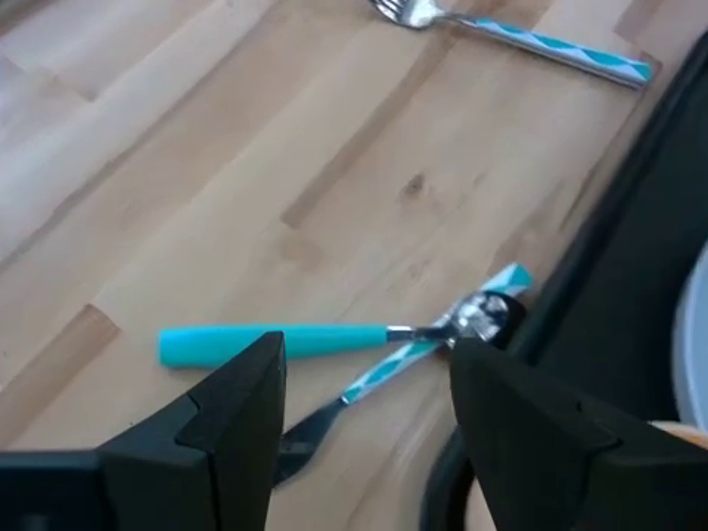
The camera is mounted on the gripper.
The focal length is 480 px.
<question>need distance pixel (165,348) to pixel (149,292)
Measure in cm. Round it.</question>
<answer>3 cm</answer>
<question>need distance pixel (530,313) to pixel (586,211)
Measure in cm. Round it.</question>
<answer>9 cm</answer>
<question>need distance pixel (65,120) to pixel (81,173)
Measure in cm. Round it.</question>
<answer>4 cm</answer>
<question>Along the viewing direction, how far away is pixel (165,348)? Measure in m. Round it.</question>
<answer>0.22 m</answer>
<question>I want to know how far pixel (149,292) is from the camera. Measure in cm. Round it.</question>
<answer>24 cm</answer>
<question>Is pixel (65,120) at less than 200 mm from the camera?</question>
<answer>No</answer>
